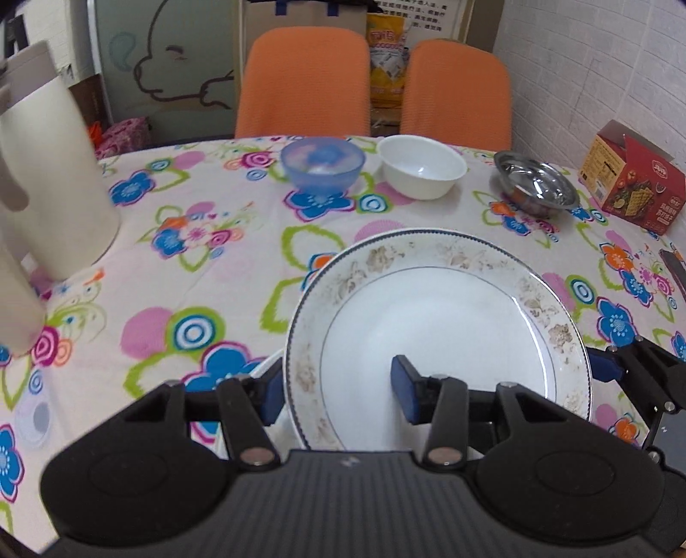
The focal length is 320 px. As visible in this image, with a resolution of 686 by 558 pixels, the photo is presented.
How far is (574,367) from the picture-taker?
0.155m

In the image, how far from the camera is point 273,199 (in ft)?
1.189

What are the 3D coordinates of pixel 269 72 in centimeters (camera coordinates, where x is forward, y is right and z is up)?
(72.6, -23.8, 59.4)

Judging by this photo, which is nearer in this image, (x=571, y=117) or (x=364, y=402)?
(x=364, y=402)

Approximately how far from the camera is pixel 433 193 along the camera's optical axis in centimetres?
37.0

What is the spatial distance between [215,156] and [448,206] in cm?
35.0

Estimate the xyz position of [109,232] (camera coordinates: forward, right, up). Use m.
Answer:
(0.294, -0.291, 0.062)

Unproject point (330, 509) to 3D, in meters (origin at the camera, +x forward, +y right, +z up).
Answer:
(0.045, -0.004, -0.039)

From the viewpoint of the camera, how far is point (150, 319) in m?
0.248

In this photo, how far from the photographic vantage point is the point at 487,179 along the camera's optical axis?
45.3 centimetres

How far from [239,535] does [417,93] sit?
99.6cm

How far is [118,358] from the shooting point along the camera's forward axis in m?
0.219

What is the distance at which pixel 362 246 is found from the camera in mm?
178

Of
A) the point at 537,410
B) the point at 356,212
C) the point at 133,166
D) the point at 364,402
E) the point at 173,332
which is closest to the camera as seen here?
the point at 537,410

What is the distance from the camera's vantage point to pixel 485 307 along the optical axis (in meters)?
0.188

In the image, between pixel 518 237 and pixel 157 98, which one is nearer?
pixel 518 237

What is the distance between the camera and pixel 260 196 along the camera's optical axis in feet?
1.200

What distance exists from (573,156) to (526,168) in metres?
0.556

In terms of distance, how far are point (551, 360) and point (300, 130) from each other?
877mm

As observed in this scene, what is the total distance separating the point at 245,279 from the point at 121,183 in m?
0.312

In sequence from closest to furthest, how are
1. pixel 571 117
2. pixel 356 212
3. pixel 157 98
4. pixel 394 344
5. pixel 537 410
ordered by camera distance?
pixel 537 410, pixel 394 344, pixel 356 212, pixel 571 117, pixel 157 98

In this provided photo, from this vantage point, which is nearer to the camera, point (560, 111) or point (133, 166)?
point (133, 166)

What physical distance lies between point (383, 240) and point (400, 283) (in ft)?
0.091
